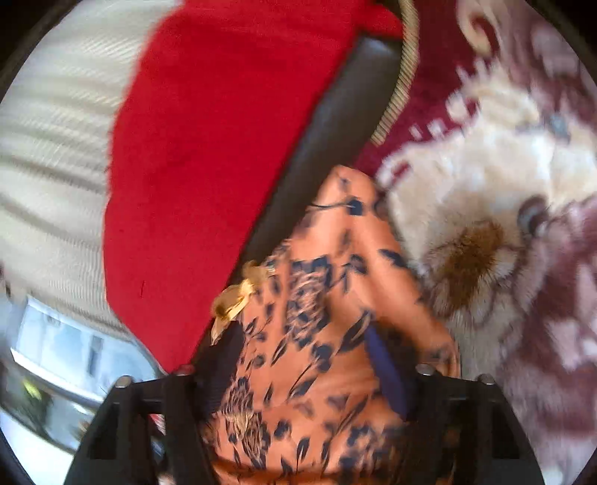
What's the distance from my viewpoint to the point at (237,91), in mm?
I'd estimate 259 millimeters.
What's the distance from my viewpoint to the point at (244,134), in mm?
I'd estimate 288 millimeters.
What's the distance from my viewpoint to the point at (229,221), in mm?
I'd estimate 363 millimeters.
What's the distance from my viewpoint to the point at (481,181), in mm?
I'd estimate 113 millimeters.
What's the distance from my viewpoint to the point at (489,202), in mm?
I'd estimate 104 millimeters.
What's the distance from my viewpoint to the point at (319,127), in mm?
I'd estimate 254 millimeters.
